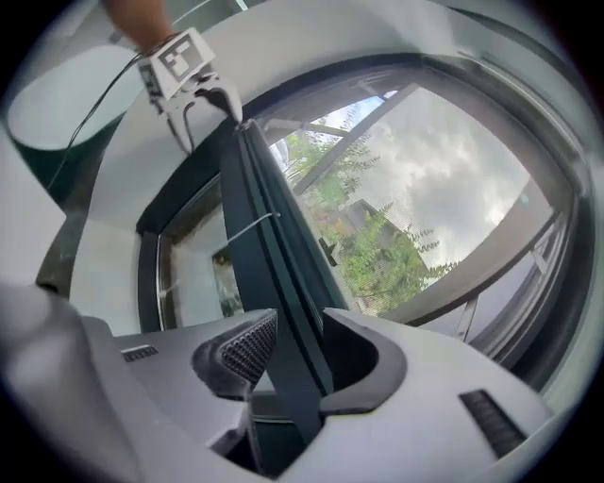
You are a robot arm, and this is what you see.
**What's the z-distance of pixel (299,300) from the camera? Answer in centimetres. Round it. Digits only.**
14

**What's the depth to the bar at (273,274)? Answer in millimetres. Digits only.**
166

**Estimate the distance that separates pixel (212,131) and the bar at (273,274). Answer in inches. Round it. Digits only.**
18

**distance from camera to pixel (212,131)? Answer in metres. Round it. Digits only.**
0.32

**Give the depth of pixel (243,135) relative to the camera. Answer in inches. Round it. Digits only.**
12

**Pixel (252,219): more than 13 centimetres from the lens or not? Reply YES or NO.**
YES

